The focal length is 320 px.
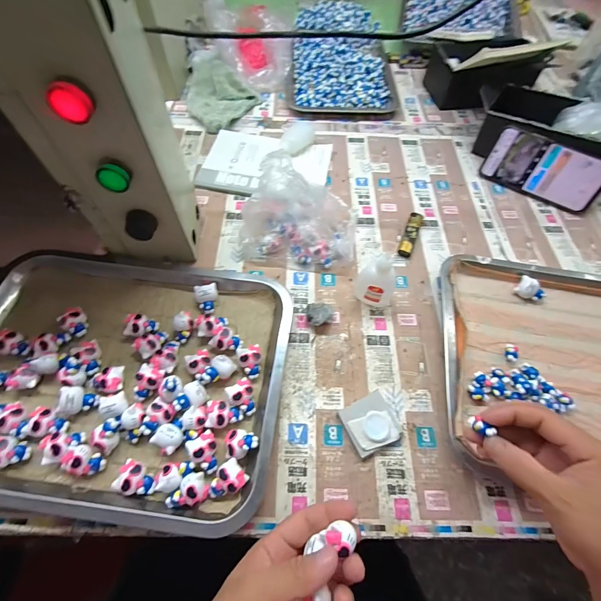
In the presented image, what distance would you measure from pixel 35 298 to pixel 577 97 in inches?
33.12

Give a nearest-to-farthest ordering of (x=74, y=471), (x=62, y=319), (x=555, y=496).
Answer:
1. (x=555, y=496)
2. (x=74, y=471)
3. (x=62, y=319)

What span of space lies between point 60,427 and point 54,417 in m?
0.01

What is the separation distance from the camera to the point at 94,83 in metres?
0.24

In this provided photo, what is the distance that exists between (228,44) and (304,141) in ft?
0.92

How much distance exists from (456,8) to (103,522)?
111.8cm

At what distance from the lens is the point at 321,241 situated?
421 mm

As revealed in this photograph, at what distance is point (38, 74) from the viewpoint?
0.23m

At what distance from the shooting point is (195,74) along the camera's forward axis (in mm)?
612

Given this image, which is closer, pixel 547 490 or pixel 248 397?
pixel 547 490

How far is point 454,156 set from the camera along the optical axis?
55.1 centimetres

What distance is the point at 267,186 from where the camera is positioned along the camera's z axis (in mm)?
395

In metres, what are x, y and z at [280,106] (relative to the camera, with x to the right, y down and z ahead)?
(-0.039, -0.369, 0.611)

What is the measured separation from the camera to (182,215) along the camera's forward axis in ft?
1.25

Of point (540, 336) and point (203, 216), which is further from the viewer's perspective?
point (203, 216)

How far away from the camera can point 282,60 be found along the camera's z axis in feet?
2.07

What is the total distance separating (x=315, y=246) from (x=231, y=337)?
162mm

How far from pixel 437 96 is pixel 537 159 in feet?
0.80

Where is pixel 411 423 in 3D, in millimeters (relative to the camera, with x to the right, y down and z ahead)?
(117, 129, 338)

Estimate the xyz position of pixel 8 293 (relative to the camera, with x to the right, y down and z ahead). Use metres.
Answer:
(-0.349, -0.008, 0.384)

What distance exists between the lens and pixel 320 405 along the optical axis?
34.2 centimetres

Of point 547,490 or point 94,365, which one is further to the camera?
point 94,365

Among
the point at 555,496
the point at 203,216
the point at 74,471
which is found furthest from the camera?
the point at 203,216
